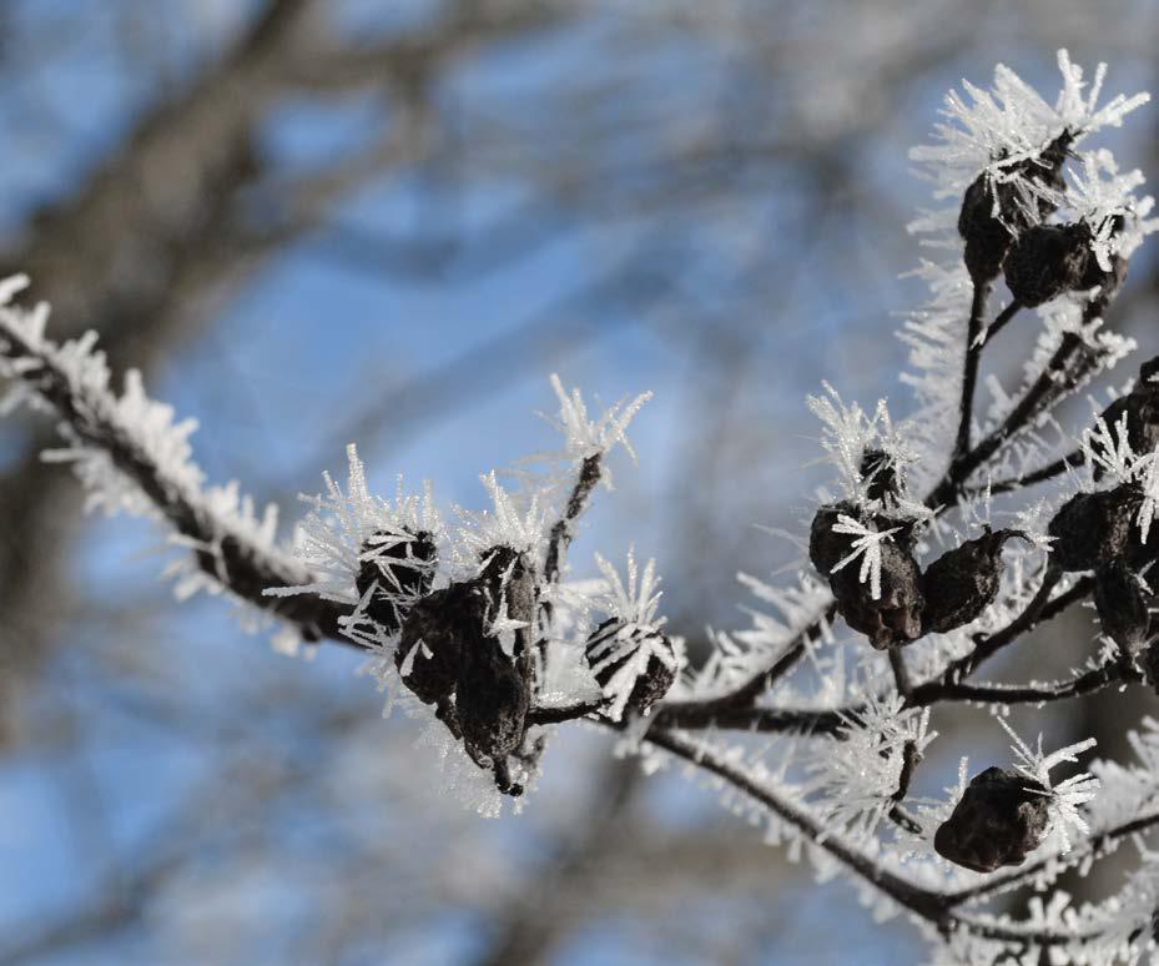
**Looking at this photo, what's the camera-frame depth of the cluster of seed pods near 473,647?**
Around 0.141 m.

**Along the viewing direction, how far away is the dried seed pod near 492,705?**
0.141 m.

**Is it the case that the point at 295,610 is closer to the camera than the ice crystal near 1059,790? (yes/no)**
no

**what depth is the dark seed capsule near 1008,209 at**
About 0.159 m from the camera.

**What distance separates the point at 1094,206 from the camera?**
It's roughly 0.156 m from the lens.

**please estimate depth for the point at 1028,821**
About 0.148 m.

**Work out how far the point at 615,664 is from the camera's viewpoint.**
Approximately 0.146 m.

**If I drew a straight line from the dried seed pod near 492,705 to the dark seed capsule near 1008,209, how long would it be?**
Close to 0.064 m.

